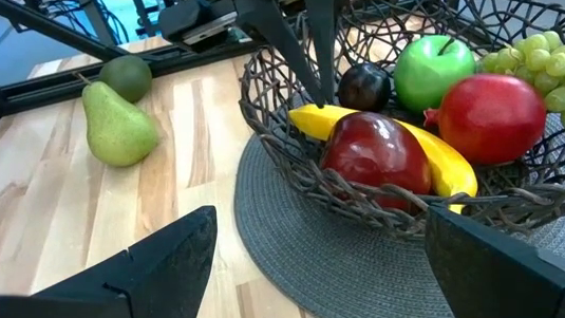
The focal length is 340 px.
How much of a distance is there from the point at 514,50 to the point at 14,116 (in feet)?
2.220

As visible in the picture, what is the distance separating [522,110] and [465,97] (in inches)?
1.64

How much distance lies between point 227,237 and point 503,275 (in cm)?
26.6

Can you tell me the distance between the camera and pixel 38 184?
41.6cm

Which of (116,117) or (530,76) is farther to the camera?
(116,117)

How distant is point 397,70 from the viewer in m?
0.349

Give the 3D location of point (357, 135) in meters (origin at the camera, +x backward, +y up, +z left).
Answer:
(-0.233, 0.016, -0.051)

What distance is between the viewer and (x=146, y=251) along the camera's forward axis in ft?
0.244

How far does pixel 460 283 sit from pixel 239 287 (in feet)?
0.716

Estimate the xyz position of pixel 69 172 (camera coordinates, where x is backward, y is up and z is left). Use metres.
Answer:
(-0.424, -0.017, 0.258)

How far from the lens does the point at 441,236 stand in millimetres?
93

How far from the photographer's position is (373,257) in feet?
0.886

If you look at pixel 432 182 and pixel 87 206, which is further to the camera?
pixel 87 206

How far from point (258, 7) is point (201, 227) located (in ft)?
0.622

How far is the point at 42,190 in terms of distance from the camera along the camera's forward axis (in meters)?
0.406

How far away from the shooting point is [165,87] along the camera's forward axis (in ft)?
1.796

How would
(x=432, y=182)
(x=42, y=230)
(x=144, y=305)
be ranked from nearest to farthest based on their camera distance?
(x=144, y=305) < (x=432, y=182) < (x=42, y=230)

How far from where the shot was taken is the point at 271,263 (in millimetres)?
283

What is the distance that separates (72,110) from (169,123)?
0.613 ft

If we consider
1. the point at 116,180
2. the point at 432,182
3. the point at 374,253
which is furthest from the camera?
the point at 116,180

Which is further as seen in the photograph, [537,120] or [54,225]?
[54,225]

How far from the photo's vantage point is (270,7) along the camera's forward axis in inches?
9.38

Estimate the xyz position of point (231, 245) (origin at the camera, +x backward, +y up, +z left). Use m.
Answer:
(-0.306, -0.077, 0.044)
